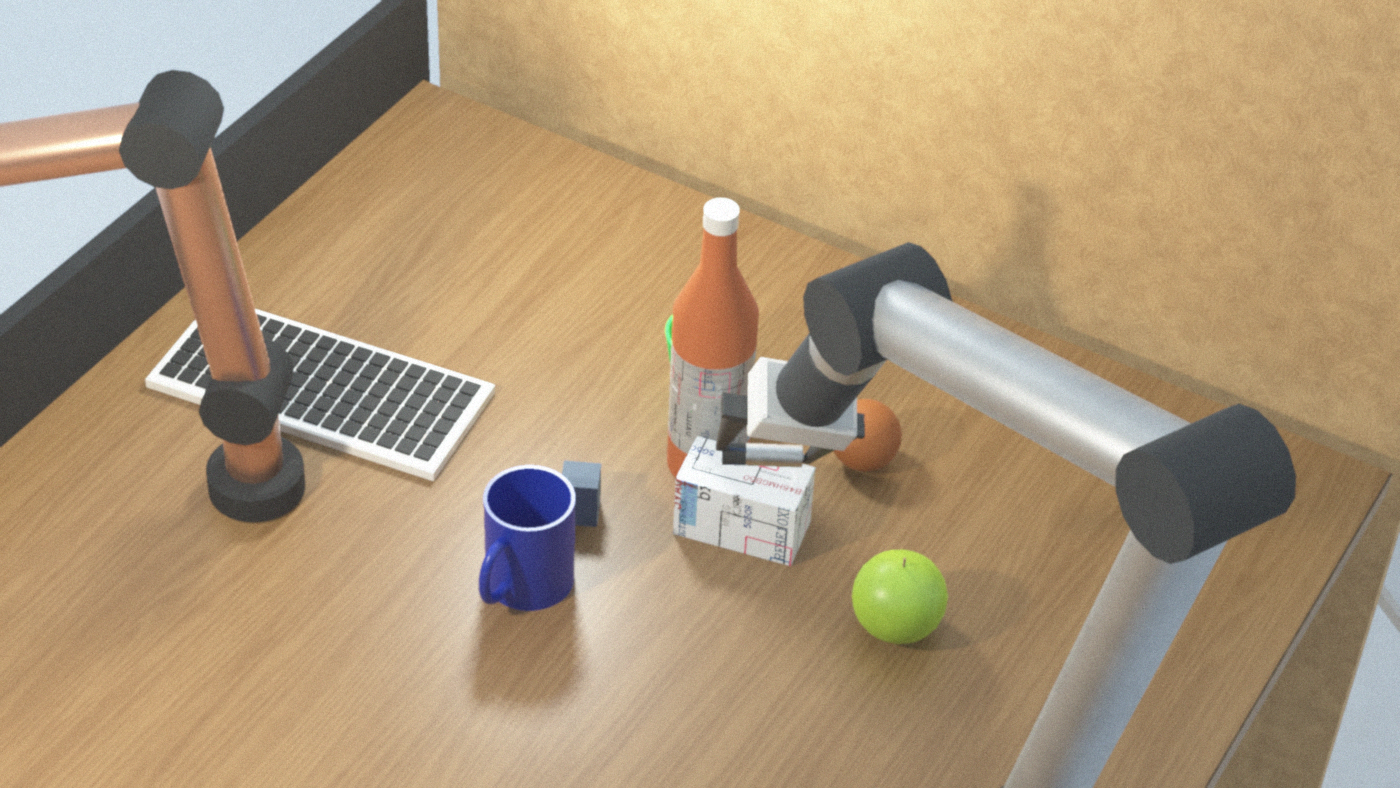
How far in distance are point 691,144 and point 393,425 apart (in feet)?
1.724

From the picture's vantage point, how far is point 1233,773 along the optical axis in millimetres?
3011

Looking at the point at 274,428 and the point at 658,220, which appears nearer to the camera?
the point at 274,428

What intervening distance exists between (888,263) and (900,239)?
2.729 feet

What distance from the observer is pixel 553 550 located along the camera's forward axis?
92.73 inches

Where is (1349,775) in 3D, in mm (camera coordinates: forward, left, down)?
(3517, -833, 489)

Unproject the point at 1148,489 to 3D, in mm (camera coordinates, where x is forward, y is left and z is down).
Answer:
(1670, -273, 58)

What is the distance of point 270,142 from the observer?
272.8 centimetres

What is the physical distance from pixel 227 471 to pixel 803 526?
51.9 centimetres

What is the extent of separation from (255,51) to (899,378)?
220.5cm

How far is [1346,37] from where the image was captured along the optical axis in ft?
7.803

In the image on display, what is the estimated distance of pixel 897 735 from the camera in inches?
90.99

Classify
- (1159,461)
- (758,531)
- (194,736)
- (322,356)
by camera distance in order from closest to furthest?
(1159,461)
(194,736)
(758,531)
(322,356)

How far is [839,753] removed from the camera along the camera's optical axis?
229.5 centimetres

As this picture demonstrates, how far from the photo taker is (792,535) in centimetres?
242.1

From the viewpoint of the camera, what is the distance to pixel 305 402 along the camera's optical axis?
255.4 cm

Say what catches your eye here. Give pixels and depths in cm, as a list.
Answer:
- box (742,504): 241.6 cm
- bottle (710,337): 238.7 cm

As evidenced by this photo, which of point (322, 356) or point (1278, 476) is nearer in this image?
point (1278, 476)
